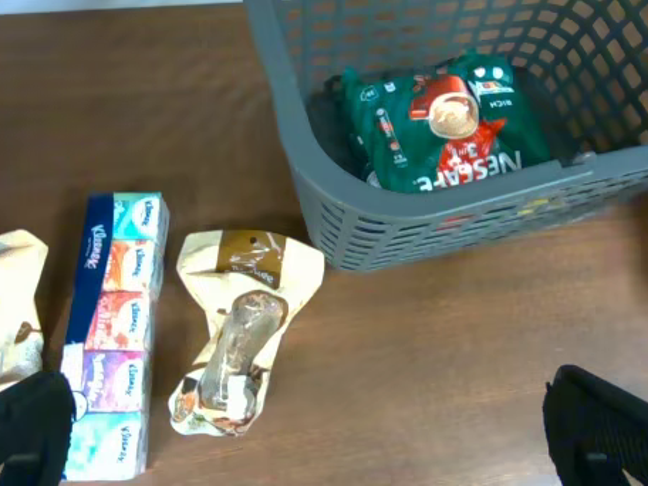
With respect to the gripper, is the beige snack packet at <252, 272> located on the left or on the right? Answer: Left.
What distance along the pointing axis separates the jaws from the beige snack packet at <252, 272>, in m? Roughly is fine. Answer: ~0.33 m.
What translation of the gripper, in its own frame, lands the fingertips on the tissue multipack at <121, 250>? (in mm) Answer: 198 mm left; 143 mm down; 324 mm forward.
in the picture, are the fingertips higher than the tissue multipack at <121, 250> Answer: No.
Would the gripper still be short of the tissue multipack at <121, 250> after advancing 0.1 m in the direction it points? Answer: Yes.
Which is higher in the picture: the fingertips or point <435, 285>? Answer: Point <435, 285>.
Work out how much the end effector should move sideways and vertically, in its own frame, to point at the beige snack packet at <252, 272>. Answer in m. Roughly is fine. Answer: 0.07 m left; 0.17 m down.
